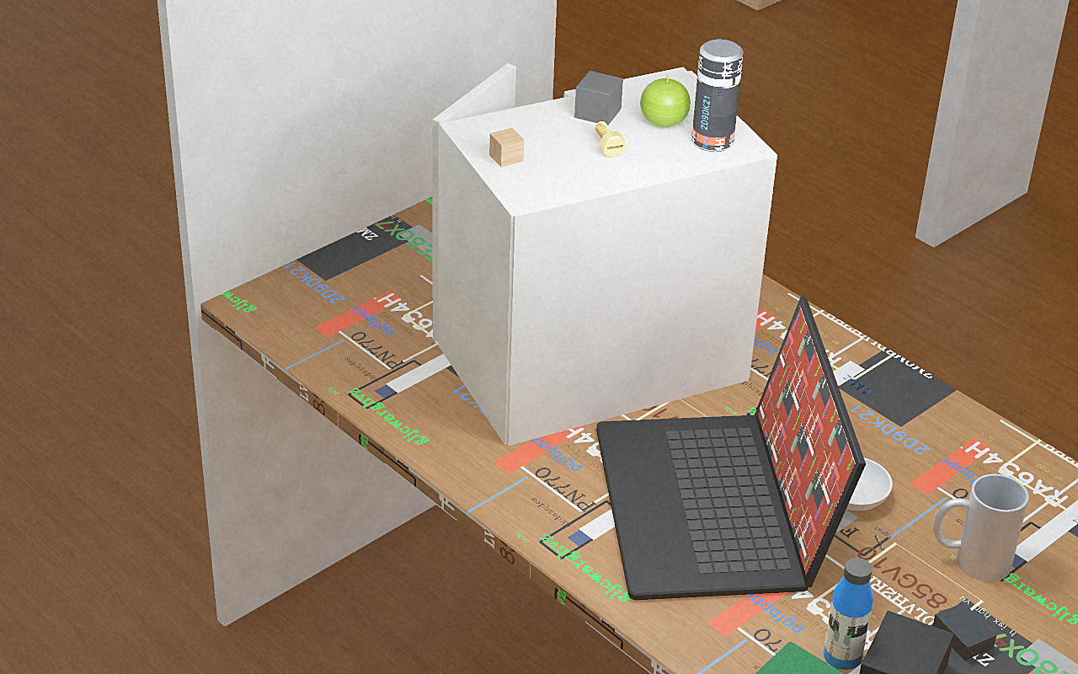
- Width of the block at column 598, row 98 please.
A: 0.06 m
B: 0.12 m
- A
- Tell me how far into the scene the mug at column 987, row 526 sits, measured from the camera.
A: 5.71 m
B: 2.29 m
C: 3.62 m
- B
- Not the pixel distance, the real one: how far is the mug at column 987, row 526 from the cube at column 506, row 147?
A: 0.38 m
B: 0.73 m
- B
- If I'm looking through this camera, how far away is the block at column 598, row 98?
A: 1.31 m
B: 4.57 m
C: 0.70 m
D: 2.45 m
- D
